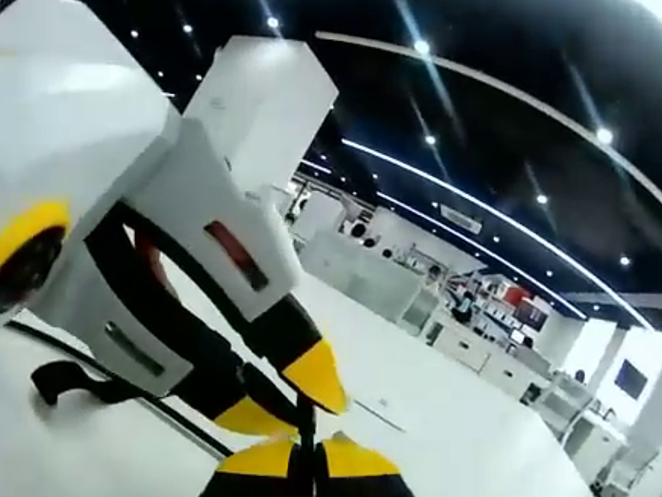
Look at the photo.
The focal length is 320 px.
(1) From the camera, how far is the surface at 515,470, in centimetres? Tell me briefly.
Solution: About 32 cm.
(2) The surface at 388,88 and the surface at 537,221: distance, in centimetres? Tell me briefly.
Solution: 301 cm or so.
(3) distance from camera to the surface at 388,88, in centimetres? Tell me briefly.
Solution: It's 364 cm away.
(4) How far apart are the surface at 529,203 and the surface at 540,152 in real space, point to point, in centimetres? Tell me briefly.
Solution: Straight line: 127 cm.
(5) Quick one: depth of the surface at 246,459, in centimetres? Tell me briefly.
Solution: The depth is 7 cm.
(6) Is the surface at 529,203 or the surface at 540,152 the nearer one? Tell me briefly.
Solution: Looks like the surface at 540,152.
